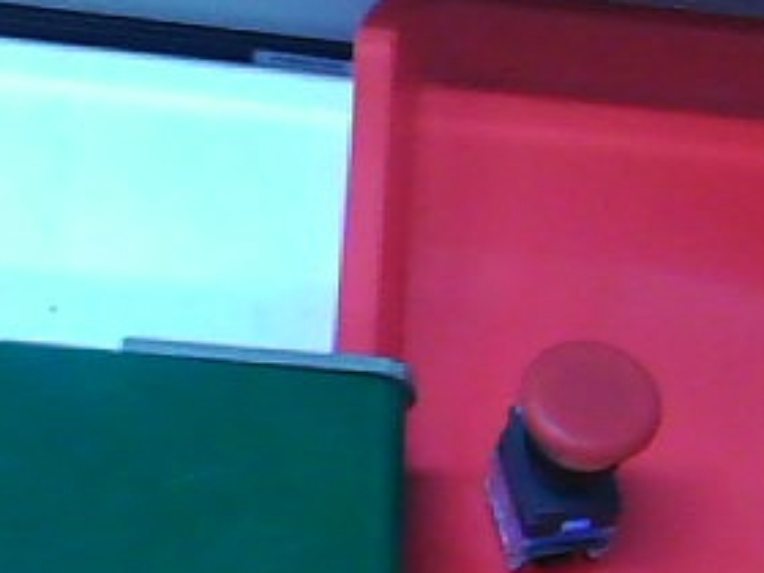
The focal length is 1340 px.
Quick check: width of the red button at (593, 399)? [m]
0.036 m.
